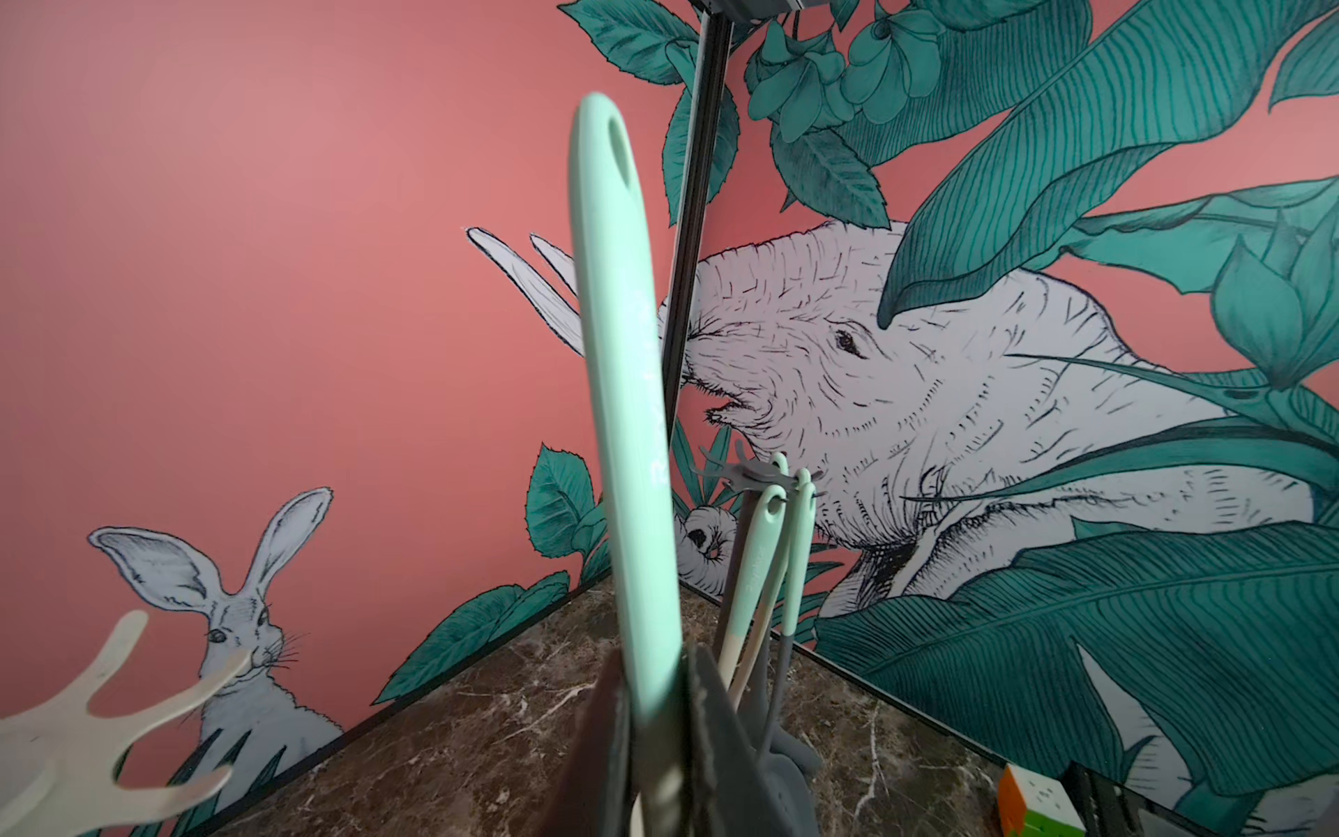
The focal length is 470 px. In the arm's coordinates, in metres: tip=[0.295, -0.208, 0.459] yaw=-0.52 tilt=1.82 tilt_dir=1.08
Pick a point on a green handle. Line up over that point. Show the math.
Green handle: pixel (623, 363)
Where the gripper would land: (658, 671)
Offset right in the picture ≈ -0.012 m
Offset up in the picture ≈ -0.005 m, after correcting for the viewing angle (in raw pixels, the point is above the landing spot)
Picture right, in the arm's axes = (cos(yaw), sin(yaw)) = (cos(-0.52), sin(-0.52)) = (0.868, -0.497)
Picture up, in the arm's axes = (-sin(yaw), cos(yaw)) = (0.497, 0.868)
Move = offset right · picture right + offset up · picture up = -0.012 · (0.868, -0.497) + (-0.005) · (0.497, 0.868) = (-0.013, 0.002) m
Goal = tip + move = (0.295, -0.208) + (-0.013, 0.002) = (0.282, -0.206) m
Distance to move = √((-0.013)² + 0.002²) = 0.013 m
Already lined up (within 0.02 m)? 0.013 < 0.02, so yes
